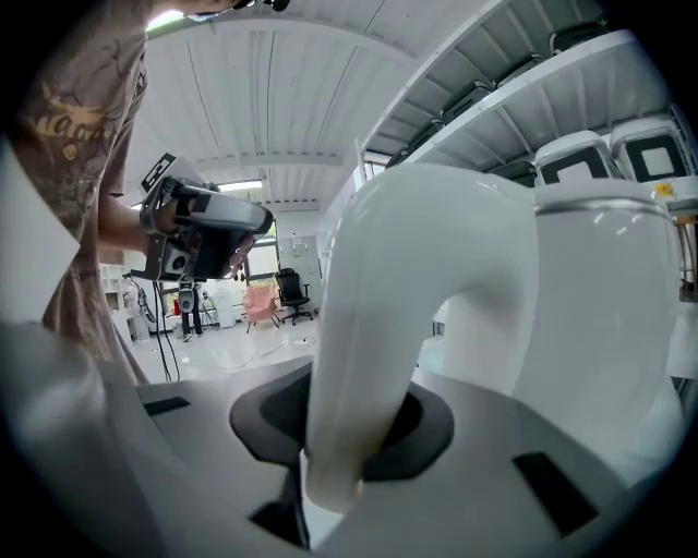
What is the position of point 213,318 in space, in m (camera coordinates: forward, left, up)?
(3.009, 3.063, -0.953)

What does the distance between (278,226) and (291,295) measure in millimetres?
1723

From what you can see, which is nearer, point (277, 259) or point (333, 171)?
point (333, 171)

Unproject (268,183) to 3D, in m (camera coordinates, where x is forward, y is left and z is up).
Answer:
(2.882, 1.644, 1.875)

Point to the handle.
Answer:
(365, 328)

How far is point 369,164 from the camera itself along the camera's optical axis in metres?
4.591

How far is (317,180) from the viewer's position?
10.370ft

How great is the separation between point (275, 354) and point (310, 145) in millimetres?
3058

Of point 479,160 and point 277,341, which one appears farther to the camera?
point 277,341

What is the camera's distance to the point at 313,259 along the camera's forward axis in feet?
12.513

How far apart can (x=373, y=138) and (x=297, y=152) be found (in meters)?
1.860

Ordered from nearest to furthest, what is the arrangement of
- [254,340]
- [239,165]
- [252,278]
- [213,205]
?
[213,205] < [239,165] < [254,340] < [252,278]

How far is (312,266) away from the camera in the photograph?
379.8 cm

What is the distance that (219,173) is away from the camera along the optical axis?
6.775 feet

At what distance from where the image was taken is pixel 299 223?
3.857 metres

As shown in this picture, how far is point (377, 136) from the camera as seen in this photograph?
1.008 meters

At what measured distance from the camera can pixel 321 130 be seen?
1.842 metres

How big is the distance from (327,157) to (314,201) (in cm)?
172.6
